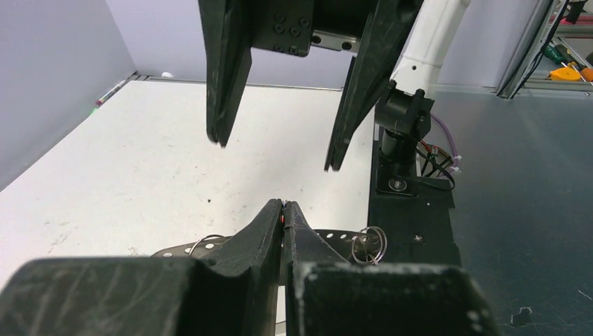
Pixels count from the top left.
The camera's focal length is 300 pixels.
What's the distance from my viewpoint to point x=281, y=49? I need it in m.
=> 0.191
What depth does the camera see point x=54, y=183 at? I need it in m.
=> 0.597
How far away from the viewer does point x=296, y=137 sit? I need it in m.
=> 0.652
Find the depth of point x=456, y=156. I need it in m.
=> 0.574
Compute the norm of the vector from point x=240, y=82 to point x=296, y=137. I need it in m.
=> 0.482
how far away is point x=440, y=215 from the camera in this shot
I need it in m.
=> 0.484
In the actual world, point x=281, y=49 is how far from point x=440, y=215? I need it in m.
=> 0.409
